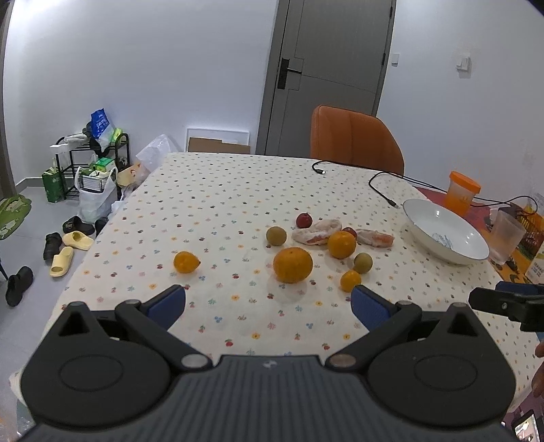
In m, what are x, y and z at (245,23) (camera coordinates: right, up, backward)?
(-0.166, 1.368, -1.290)

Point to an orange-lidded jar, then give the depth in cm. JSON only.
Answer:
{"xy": [461, 191], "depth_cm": 52.1}

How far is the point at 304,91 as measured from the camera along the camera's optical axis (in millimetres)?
1594

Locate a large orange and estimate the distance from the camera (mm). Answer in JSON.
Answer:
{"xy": [292, 265], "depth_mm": 266}

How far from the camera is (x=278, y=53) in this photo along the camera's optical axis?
4.693ft

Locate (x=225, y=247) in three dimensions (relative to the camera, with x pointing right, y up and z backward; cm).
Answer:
(-5.7, -2.5, -32.0)

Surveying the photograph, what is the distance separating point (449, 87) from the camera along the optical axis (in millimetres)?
932

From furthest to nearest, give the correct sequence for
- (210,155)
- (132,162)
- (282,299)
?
(132,162) > (210,155) > (282,299)

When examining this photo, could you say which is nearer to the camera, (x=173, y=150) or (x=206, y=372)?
(x=206, y=372)

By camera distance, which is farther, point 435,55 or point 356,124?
point 435,55

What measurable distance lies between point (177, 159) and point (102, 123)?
1.404m

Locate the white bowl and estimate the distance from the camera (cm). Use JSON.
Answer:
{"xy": [452, 253], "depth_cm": 32.4}

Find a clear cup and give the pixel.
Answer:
(506, 238)

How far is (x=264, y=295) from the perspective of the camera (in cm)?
26.2

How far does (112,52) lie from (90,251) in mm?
1845

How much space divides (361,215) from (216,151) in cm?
146.8

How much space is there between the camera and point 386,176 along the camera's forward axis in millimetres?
683

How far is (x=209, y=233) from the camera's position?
1.116 feet

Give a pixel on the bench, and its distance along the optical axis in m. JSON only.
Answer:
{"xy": [217, 190], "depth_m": 0.450}

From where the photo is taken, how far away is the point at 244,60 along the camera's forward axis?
144.7 cm

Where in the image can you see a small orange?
[351, 280]

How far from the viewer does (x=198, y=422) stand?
38 mm

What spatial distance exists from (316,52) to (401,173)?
1.159 metres
